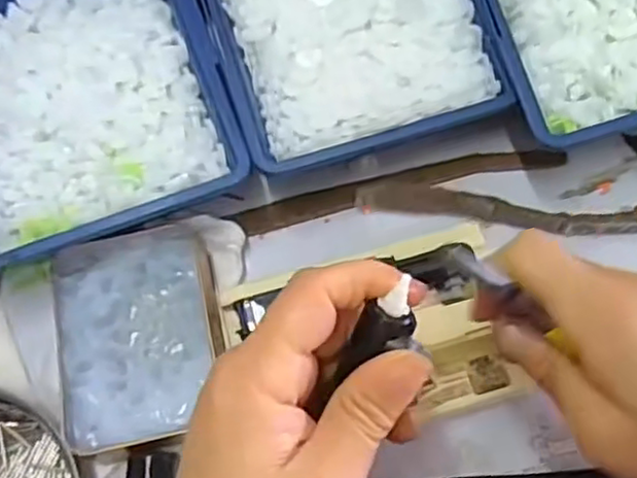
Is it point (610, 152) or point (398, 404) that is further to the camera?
point (610, 152)

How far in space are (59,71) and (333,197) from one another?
158 mm

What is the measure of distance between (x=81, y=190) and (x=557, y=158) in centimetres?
25.9

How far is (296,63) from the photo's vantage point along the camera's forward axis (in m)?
0.372

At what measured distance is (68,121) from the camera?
0.361 meters

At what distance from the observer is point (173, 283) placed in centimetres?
37.4

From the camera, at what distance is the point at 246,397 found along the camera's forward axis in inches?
8.09

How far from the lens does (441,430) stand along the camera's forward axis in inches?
13.08

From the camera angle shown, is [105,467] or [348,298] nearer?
[348,298]

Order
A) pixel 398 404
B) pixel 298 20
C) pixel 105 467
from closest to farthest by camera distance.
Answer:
pixel 398 404, pixel 105 467, pixel 298 20

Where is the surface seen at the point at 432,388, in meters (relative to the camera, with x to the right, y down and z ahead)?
(0.054, 0.070, 0.325)

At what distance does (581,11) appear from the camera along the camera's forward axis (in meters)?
0.362

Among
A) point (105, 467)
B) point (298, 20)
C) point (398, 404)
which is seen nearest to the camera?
point (398, 404)

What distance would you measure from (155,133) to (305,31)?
0.097 m

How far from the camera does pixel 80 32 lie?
0.365 metres

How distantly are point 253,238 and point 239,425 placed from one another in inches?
7.43

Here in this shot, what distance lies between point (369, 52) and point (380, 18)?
1.9 centimetres

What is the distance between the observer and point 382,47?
36.6cm

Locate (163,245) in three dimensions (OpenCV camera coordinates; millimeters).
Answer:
(-81, 4, 368)

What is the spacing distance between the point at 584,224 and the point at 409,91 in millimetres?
116

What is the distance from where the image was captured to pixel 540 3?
1.171ft

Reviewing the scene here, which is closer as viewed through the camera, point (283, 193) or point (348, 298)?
point (348, 298)

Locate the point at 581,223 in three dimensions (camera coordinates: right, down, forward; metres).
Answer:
(0.139, -0.008, 0.361)
